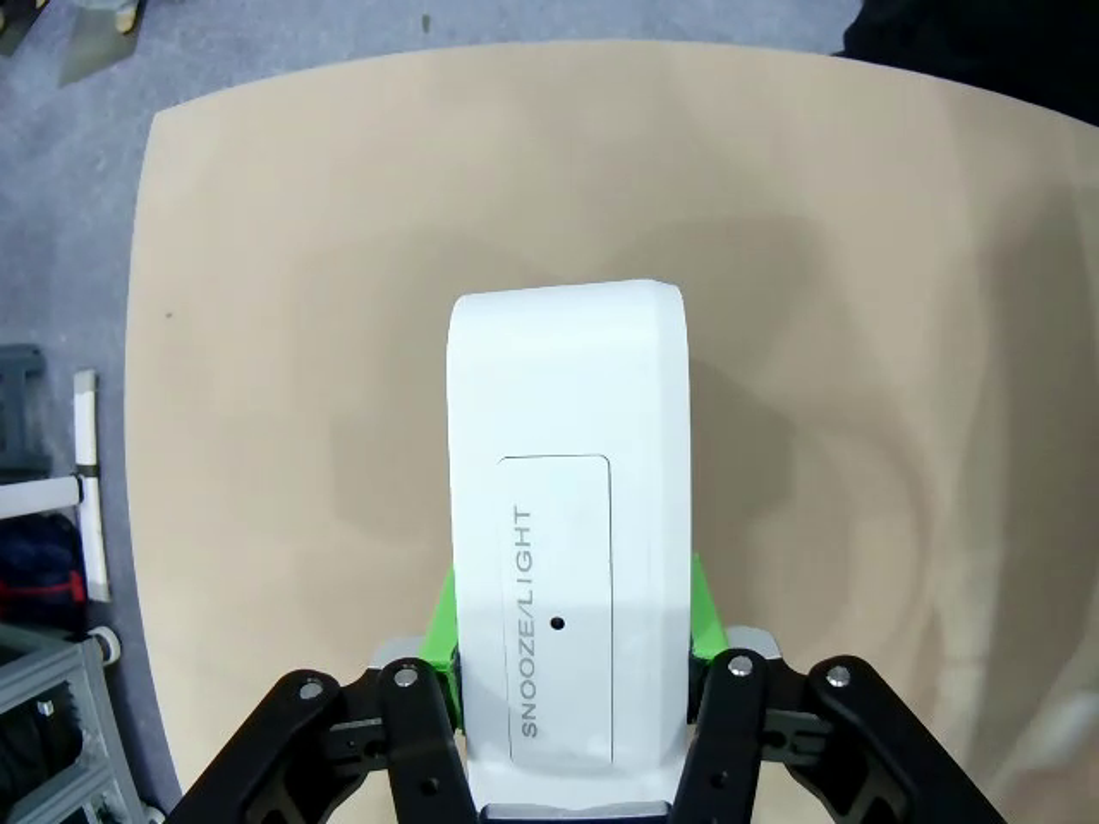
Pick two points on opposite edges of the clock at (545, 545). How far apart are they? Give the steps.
Real size ≈ 4.6 cm
Endpoints: (451, 548), (692, 542)
Size in the image = √((692 − 451)² + (548 − 542)²) = 241 px
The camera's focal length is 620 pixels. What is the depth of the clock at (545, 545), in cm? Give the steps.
Depth = focal length × real size ÷ size in the image = 620 × 4.6 ÷ 241 = 11.8 cm
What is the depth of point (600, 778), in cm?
11.0
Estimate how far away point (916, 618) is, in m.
0.18
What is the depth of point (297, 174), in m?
0.19
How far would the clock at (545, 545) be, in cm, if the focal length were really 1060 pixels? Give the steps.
Depth = focal length × real size ÷ size in the image = 1060 × 4.6 ÷ 241 = 20.2 cm
